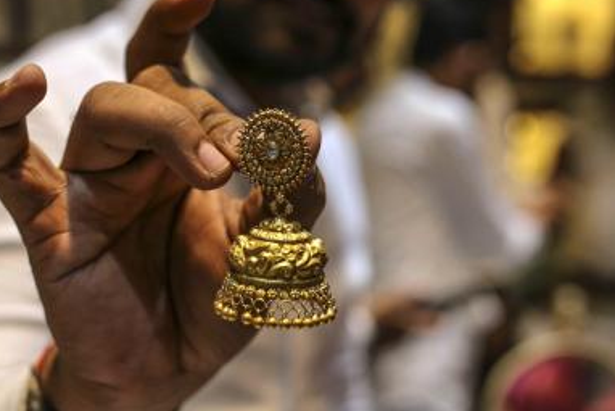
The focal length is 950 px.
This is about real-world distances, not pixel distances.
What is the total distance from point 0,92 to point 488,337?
6.98 feet

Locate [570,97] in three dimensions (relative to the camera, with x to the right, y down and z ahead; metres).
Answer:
(1.22, -0.50, 4.46)

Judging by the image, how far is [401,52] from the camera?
2.83m

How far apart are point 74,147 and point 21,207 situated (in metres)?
0.03

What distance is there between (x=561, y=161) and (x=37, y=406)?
3383mm

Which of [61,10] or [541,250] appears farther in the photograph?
[541,250]

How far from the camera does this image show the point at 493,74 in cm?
373

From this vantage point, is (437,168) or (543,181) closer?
(437,168)

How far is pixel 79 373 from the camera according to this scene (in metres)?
0.41

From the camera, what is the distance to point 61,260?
0.38m

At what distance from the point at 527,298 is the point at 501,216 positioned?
0.59m

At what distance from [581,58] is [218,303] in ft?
14.6

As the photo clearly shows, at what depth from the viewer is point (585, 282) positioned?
3549 millimetres

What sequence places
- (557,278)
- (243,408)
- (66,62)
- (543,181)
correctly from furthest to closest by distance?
(543,181), (557,278), (243,408), (66,62)

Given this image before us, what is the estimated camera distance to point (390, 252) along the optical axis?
2187mm

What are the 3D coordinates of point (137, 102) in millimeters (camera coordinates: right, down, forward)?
(-63, -38, 349)

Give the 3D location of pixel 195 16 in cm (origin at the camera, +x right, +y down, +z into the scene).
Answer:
(-4, -7, 37)

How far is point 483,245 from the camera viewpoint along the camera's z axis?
2.29 m

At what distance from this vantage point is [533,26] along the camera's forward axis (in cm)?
461

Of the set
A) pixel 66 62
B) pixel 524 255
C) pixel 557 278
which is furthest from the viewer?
pixel 557 278

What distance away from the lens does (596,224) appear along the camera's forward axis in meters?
3.56

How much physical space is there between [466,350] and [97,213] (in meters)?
1.87
